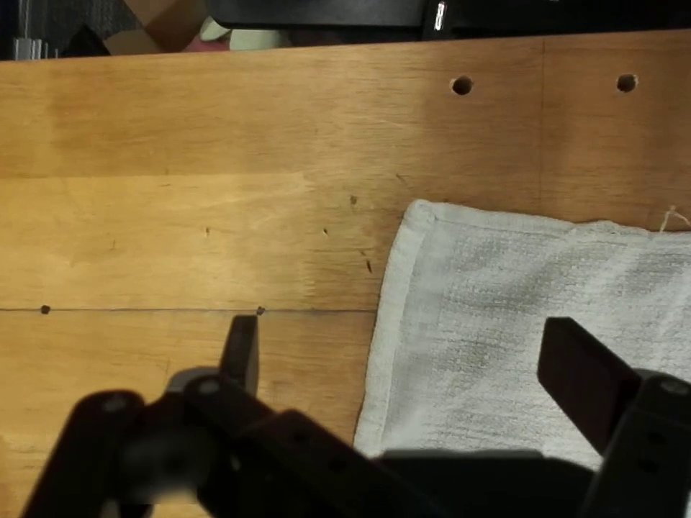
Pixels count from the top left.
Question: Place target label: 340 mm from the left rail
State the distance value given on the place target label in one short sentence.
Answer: The label gives 340 mm.

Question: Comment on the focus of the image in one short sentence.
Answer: The image is a little soft, and the gripper parts closest to the camera are blurry.

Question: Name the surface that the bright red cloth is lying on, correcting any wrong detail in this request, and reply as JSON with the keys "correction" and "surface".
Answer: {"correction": "The cloth is white or pale grey, not bright red.", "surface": "wood"}

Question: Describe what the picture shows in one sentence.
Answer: A pale, textured cloth lies on a wooden surface with a few small holes and dark marks, with black gripper parts in the foreground and some dark clutter beyond the far edge.

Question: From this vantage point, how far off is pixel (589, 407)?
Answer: Roughly 5 inches

